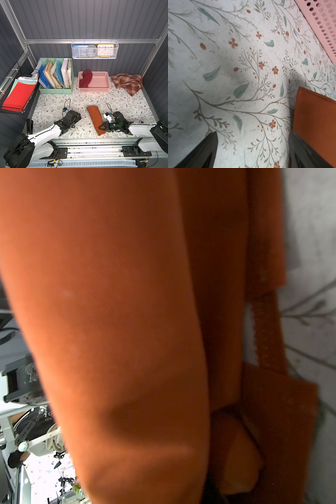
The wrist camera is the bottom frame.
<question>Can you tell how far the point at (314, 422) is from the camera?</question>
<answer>6.5 centimeters</answer>
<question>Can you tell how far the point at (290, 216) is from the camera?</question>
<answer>5.5 centimeters</answer>
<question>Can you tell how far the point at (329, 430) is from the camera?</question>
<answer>6.2 centimeters</answer>
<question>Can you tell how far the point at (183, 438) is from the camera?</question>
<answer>6.1 centimeters</answer>
